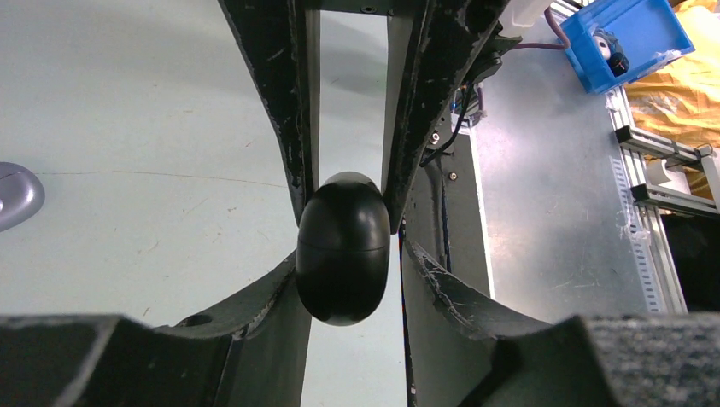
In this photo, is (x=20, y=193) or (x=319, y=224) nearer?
(x=319, y=224)

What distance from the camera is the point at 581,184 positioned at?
60.5cm

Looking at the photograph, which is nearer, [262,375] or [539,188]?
[262,375]

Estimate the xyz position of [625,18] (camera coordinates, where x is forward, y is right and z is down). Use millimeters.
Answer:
(779, 572, -399)

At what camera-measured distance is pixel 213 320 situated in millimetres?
73

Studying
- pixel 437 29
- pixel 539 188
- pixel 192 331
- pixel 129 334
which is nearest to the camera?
pixel 129 334

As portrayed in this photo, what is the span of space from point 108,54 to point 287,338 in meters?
0.374

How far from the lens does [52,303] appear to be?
10.67 inches

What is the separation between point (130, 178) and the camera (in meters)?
0.318

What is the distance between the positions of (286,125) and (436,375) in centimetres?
7.0

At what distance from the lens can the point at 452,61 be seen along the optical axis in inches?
3.37

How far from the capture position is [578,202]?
1.924ft

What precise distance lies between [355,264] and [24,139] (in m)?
0.342

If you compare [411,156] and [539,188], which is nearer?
[411,156]

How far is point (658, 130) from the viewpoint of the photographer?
0.994m

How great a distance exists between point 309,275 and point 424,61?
0.194 feet

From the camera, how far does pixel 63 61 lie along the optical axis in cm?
32.2

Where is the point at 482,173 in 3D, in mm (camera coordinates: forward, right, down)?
(509, 171, -42)

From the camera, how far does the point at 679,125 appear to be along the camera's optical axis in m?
0.978

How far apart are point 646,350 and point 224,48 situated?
441mm

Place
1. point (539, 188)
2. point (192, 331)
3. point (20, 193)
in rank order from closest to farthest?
point (192, 331)
point (20, 193)
point (539, 188)

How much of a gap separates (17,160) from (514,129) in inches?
23.17

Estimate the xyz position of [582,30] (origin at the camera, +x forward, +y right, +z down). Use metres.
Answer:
(0.668, 0.411, -0.319)
